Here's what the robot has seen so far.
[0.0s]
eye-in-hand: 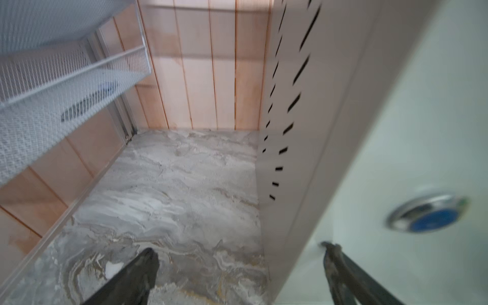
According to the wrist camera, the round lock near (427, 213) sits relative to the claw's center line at 38 millimeters up.
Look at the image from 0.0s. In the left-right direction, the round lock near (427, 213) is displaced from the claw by 77 millimeters to the right.
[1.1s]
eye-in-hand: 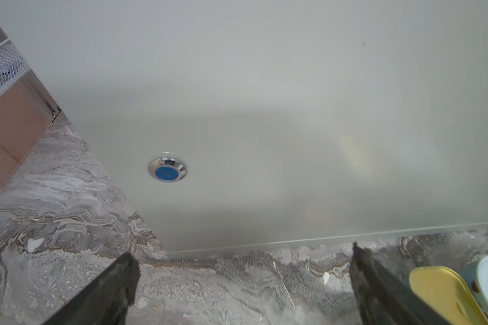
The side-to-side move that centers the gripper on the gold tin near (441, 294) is 193 millimeters to the right.
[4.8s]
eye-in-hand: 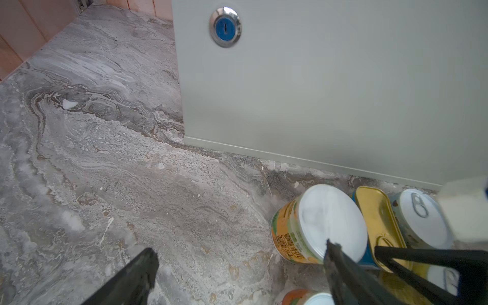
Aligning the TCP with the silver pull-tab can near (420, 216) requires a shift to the right.
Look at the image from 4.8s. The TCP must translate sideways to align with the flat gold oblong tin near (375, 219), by 187 millimeters to the right.
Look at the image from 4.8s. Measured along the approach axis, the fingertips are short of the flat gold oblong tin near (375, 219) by 108 millimeters.
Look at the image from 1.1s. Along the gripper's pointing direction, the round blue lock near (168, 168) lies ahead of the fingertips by 68 millimeters.
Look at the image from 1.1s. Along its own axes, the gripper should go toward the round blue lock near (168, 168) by 51 millimeters to the left and 1 millimeter up.
